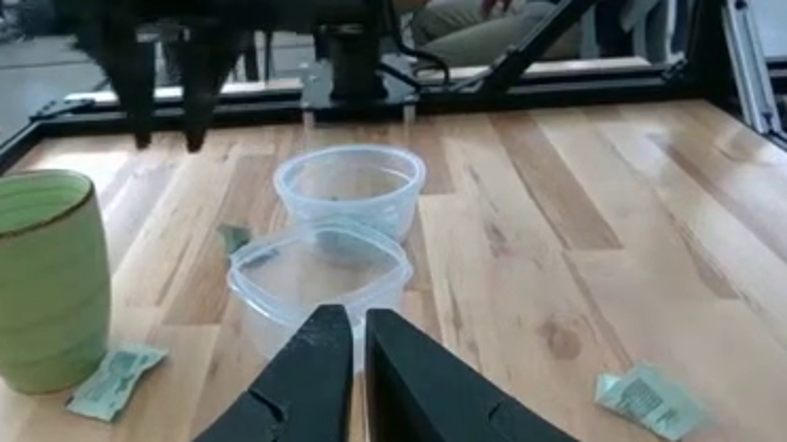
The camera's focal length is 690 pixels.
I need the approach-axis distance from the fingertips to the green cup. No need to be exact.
roughly 217 millimetres
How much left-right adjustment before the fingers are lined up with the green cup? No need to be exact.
left 152 millimetres
